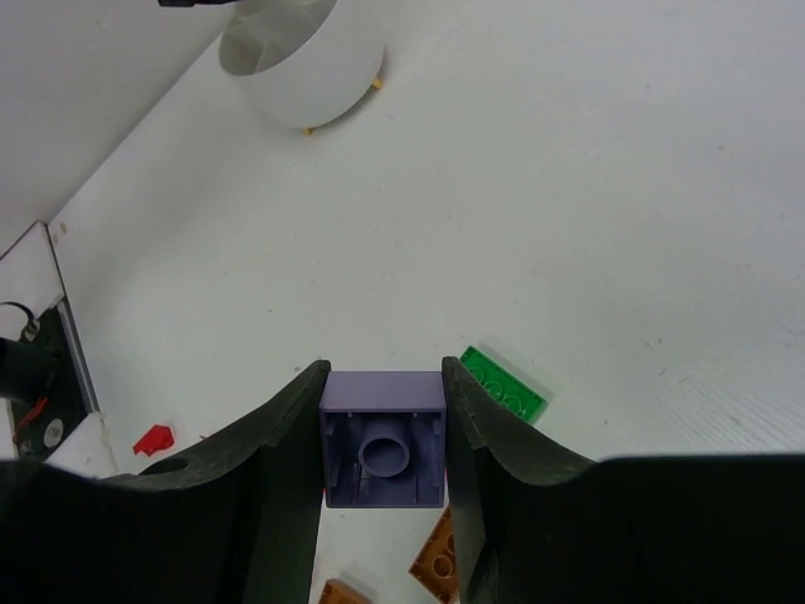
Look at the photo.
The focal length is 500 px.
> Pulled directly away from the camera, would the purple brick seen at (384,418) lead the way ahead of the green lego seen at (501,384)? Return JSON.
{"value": "no"}
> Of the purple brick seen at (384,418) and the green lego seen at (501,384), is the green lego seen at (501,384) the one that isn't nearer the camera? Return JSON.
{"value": "yes"}
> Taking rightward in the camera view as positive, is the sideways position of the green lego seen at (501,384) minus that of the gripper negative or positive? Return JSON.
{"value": "positive"}
